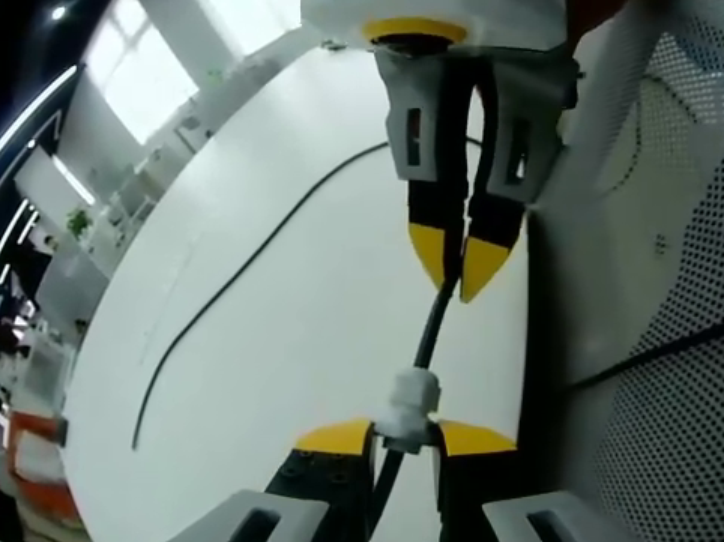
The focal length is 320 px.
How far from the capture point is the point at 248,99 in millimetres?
1383

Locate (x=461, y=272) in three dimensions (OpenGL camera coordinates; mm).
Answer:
(48, -1, -149)

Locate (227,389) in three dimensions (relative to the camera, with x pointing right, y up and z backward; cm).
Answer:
(-15.4, -13.0, -31.8)

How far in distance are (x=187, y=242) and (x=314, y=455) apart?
0.65 m

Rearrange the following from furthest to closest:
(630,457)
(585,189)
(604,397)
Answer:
(585,189)
(604,397)
(630,457)

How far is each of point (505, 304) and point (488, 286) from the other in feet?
0.07

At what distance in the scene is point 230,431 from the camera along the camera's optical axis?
0.28 meters

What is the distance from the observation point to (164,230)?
0.75m

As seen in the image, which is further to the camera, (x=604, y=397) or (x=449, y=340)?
(x=449, y=340)

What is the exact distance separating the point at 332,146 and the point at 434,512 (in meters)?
0.54

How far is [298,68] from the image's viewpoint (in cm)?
132.8

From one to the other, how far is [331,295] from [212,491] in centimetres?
25.5

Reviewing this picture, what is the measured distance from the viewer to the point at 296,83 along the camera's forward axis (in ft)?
3.47

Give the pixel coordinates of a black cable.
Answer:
(433, 328)

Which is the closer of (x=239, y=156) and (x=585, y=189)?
(x=585, y=189)

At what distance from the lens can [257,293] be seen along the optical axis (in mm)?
385

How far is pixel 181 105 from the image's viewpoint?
2643 mm

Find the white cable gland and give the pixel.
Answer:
(409, 401)

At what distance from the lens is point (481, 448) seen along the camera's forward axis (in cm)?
7.9
